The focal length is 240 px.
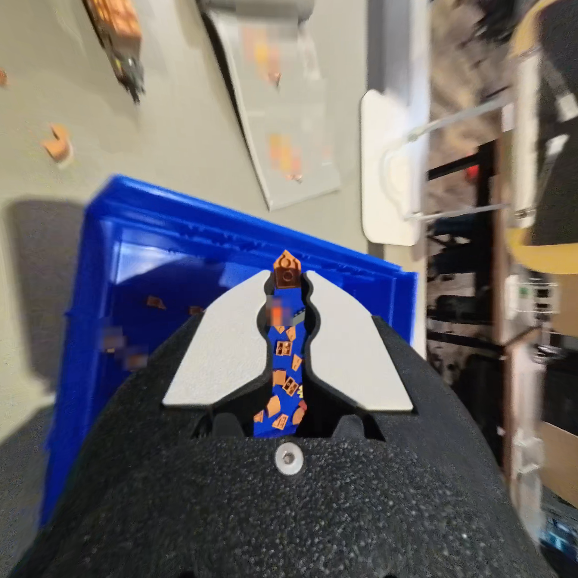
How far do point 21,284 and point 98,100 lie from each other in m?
0.148

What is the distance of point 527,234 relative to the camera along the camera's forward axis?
31.7cm

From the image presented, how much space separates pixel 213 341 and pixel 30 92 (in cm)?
22.8

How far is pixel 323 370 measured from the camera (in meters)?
0.073

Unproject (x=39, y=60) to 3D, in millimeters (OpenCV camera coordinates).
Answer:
(-171, -157, 167)

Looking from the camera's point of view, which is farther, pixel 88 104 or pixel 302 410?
pixel 302 410

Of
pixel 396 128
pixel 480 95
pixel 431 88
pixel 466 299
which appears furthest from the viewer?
pixel 480 95

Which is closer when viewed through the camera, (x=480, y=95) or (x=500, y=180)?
(x=500, y=180)

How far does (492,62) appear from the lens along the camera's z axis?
3036 mm

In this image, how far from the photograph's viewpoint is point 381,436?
0.058 m

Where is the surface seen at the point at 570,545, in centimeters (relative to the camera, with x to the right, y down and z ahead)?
(410.9, 374.4, 354.2)

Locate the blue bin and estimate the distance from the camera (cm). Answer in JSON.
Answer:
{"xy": [94, 281], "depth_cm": 14.6}

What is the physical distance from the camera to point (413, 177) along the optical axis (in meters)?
0.448

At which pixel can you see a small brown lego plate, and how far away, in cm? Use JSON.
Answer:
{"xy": [286, 272], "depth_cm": 13.9}

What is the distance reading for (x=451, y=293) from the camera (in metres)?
2.557

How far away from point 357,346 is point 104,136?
240 mm

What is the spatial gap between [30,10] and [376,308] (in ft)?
1.239

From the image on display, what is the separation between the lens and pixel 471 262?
1692 millimetres

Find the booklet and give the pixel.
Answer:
(281,125)

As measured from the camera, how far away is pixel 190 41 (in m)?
0.222
